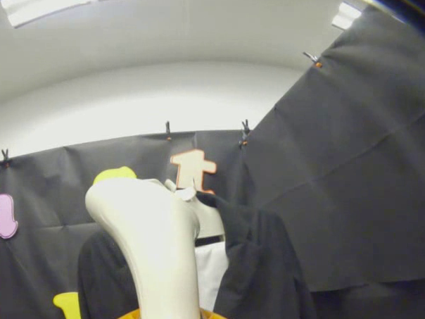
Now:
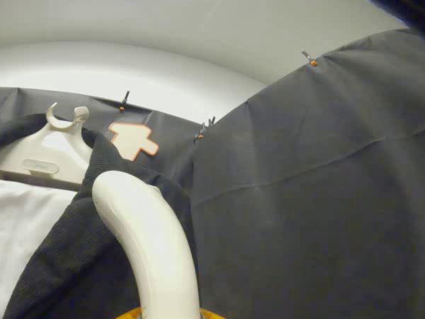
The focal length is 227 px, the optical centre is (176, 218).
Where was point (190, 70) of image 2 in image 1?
[199, 79]
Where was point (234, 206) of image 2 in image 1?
[300, 200]
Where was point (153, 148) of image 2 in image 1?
[212, 167]
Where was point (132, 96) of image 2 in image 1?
[172, 124]
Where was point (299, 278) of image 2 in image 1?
[362, 243]
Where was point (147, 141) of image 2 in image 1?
[205, 162]
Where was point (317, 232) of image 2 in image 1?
[365, 209]
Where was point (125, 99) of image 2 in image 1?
[168, 129]
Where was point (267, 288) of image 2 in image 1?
[344, 255]
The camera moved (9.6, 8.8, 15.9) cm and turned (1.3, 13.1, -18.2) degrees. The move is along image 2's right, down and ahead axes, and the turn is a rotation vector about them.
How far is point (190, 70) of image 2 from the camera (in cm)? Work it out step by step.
In image 1: (199, 79)
Lens distortion: too large to triangulate
Depth by eye: about 109.3 cm
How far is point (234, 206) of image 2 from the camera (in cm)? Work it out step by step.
In image 1: (300, 200)
Lens distortion: too large to triangulate
Depth by eye: about 58.9 cm
